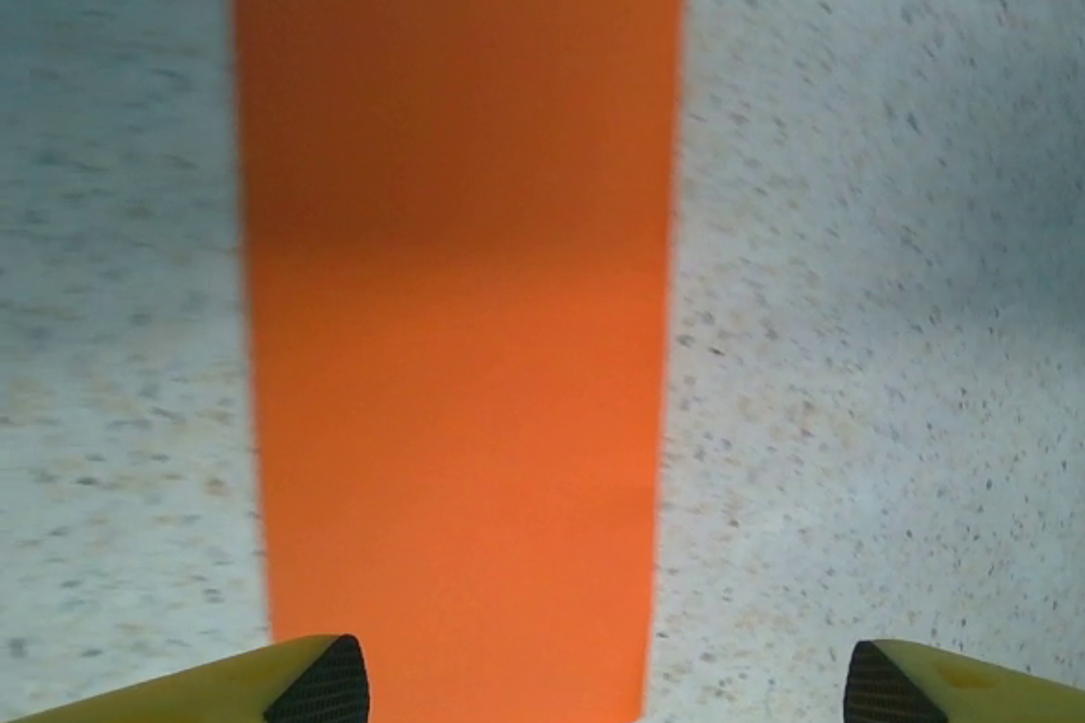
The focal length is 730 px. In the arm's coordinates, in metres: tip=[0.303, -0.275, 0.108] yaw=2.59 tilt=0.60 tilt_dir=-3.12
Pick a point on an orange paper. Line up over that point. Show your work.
Orange paper: pixel (456, 125)
Where the gripper would land: (409, 494)
Error right in the image ≈ 0.014 m
Error up in the image ≈ 0.086 m
Image right, in the arm's axes = (cos(yaw), sin(yaw)) = (cos(2.59), sin(2.59)) = (-0.852, 0.524)
Image up, in the arm's axes = (-sin(yaw), cos(yaw)) = (-0.524, -0.852)
Move = error right * image right + error up * image up = 0.014 * (-0.852, 0.524) + 0.086 * (-0.524, -0.852) = (-0.057, -0.066) m
New position = tip + move = (0.303, -0.275) + (-0.057, -0.066) = (0.246, -0.341) m
Distance to move = sqrt((-0.057)^2 + (-0.066)^2) = 0.087 m
Lined up before the move (within 0.02 m)? 0.087 >= 0.02, so no
